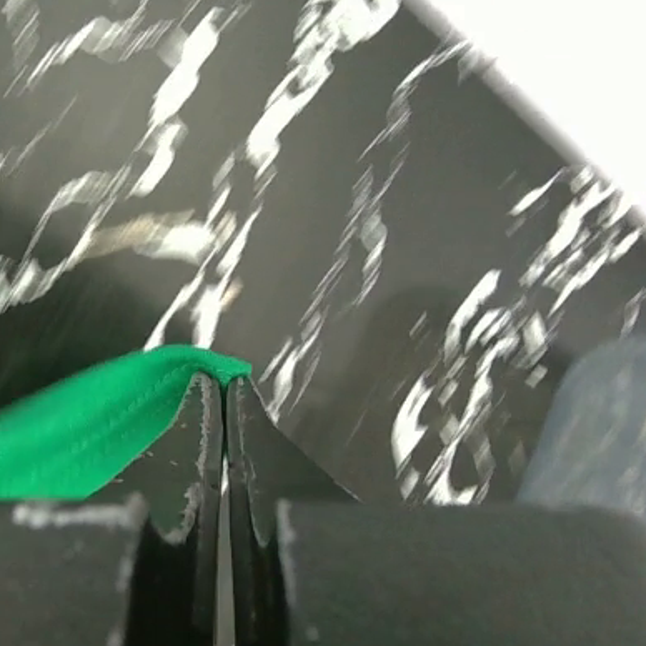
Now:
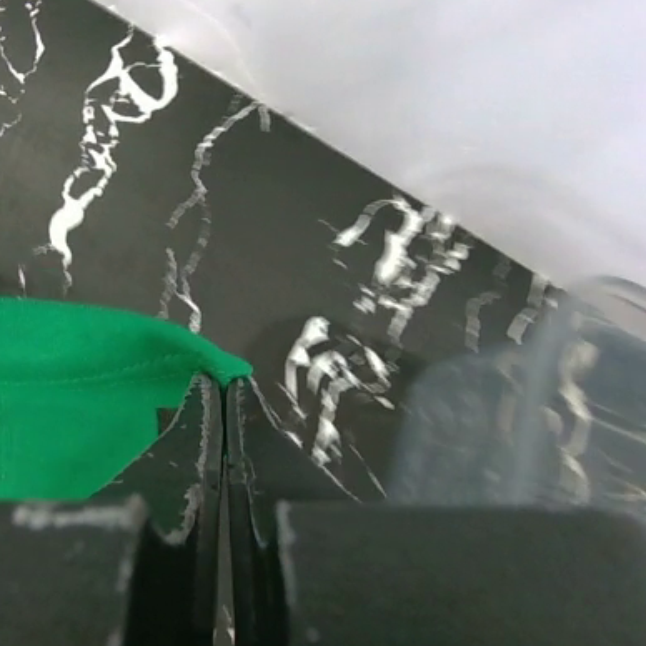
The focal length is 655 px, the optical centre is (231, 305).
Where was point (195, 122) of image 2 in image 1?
[407, 49]
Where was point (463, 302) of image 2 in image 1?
[627, 287]
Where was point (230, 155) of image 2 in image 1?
[434, 89]
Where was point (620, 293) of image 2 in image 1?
out of view
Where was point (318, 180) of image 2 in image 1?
[511, 133]
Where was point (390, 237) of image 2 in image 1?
[567, 208]
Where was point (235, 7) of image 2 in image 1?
out of view
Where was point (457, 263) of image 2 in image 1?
[626, 245]
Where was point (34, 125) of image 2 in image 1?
[261, 19]
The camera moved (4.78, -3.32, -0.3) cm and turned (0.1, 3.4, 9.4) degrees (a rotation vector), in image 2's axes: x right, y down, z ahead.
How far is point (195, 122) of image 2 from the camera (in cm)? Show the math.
In image 1: (407, 49)
Lens distortion: small
Corrected for the turn = (407, 49) rotated by (-0.1, -3.4, -9.4) degrees = (323, 32)
Shift in x = 323 - 195 = 128 px
Pixels from centre = 323 - 231 = 92 px
Depth = (focal length * move right - pixels from centre * move ahead) / shift = (655 * 4.78 - 92 * (-0.3)) / 128 = (3130.9 - (-27.6)) / 128 = 3158.5 / 128 = 24.7 cm
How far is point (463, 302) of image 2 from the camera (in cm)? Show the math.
In image 1: (627, 287)
Lens distortion: small
Corrected for the turn = (627, 287) rotated by (-0.1, -3.4, -9.4) degrees = (568, 230)
Shift in x = 568 - 463 = 105 px
Pixels from centre = 568 - 231 = 337 px
Depth = (focal length * move right - pixels from centre * move ahead) / shift = (655 * 4.78 - 337 * (-0.3)) / 105 = (3130.9 - (-101.1)) / 105 = 3232 / 105 = 30.8 cm
